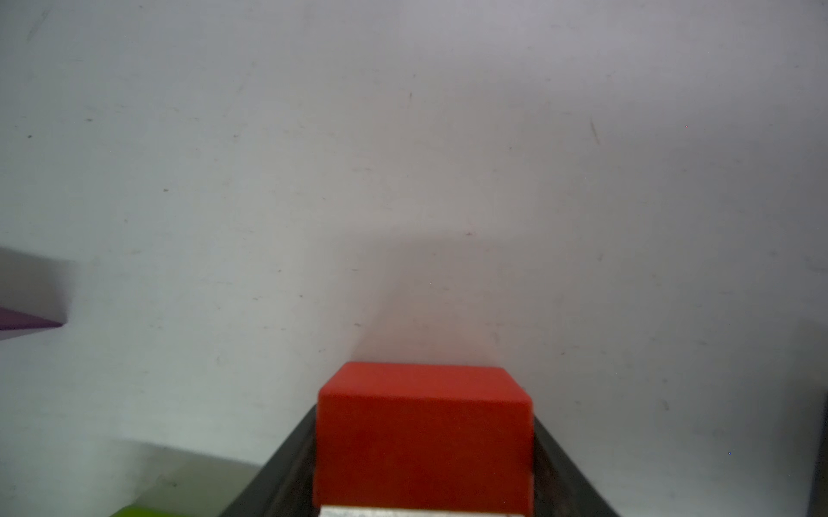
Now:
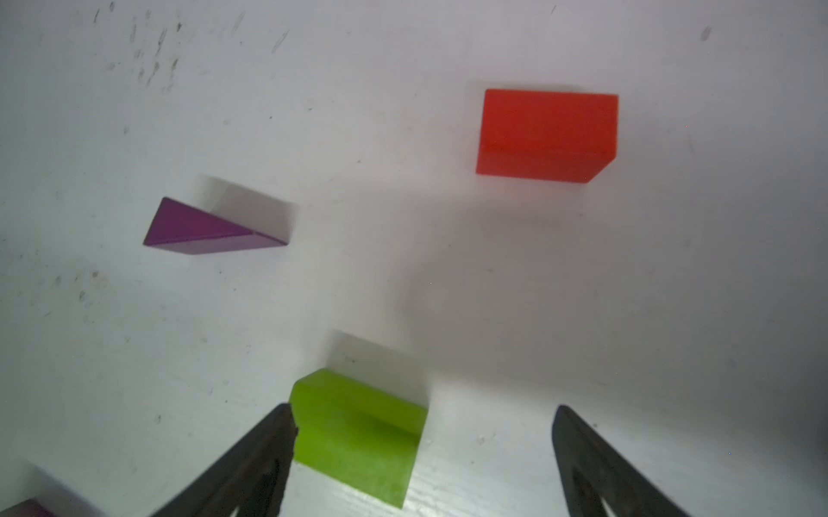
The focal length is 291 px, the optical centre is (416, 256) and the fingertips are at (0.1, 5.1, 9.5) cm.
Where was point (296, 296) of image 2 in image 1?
[80, 401]
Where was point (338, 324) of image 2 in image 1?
[147, 434]
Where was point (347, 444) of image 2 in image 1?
out of view
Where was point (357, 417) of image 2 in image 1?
out of view
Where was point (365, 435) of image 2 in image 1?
out of view
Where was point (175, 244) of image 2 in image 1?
out of view
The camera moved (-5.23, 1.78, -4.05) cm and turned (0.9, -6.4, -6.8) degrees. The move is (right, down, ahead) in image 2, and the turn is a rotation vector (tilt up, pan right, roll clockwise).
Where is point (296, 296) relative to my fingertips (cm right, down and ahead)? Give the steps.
In image 1: (80, 401)
Lens distortion: small
Corrected for the turn = (80, 401) rotated by (-0.9, 6.4, 6.8) degrees = (133, 355)
Parallax in x = 133 - 296 = -163 px
Pixels from centre = 133 - 416 = -283 px
Depth = (focal length × move right - pixels from centre × move ahead) / parallax = (291 × (-5.23) - (-283) × (-4.05)) / (-163) = (-1521.93 - 1146.15) / (-163) = -2668.08 / (-163) = 16.4 cm
Right of the camera ≈ -6.8 cm
Down from the camera ≈ 2.1 cm
Offset = (right, down, depth) - fingertips = (-6.8, 2.1, 16.4) - (0.1, 5.1, 9.5) = (-6.9, -3.0, 6.9) cm
If I closed now, would that point be between the fingertips? no
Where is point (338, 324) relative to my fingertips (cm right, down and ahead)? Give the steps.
In image 1: (147, 434)
Lens distortion: small
Corrected for the turn = (147, 434) rotated by (-0.9, 6.4, 6.8) degrees = (183, 395)
Parallax in x = 183 - 338 = -155 px
Pixels from centre = 183 - 416 = -233 px
Depth = (focal length × move right - pixels from centre × move ahead) / parallax = (291 × (-5.23) - (-233) × (-4.05)) / (-155) = (-1521.93 - 943.65) / (-155) = -2465.58 / (-155) = 15.9 cm
Right of the camera ≈ -4.3 cm
Down from the camera ≈ 3.5 cm
Offset = (right, down, depth) - fingertips = (-4.3, 3.5, 15.9) - (0.1, 5.1, 9.5) = (-4.4, -1.6, 6.4) cm
If I closed now, would that point be between the fingertips? no
